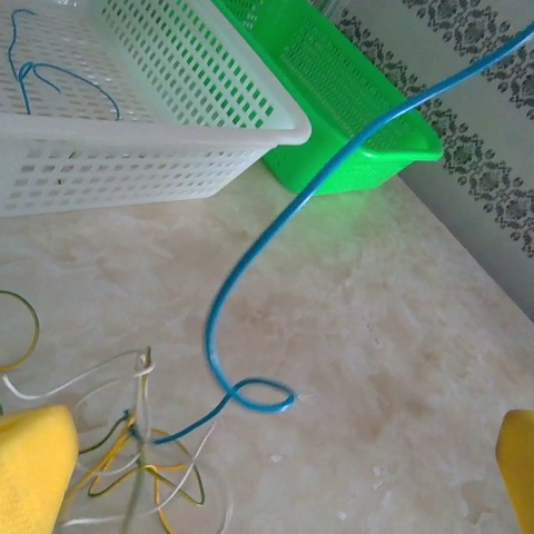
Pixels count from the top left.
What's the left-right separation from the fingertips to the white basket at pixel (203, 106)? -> left 7.7 centimeters
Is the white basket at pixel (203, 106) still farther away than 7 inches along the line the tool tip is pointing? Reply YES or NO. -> YES
